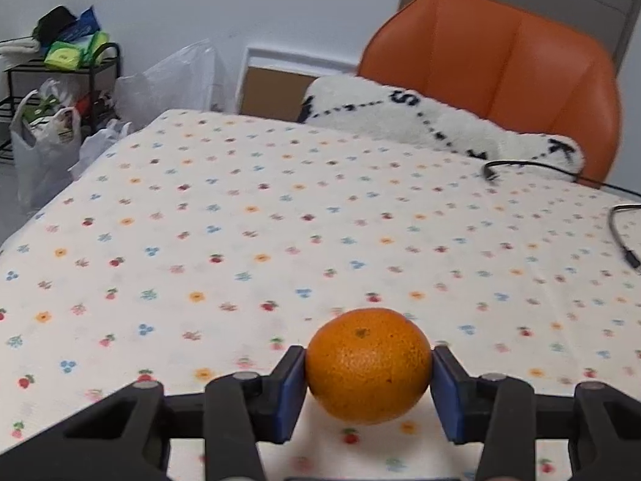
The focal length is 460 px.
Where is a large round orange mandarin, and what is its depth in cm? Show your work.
Pixel: (367, 363)
Edge pixels: (305, 366), (430, 366)
Size in the image = 430 - 305 = 125 px
Actual size: about 3.9 cm
Depth = focal length * actual size / size in the image = 460 * 3.9 / 125 = 14.4 cm
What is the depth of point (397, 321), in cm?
14.3
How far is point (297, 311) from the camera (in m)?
0.22
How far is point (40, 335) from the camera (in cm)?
16.7
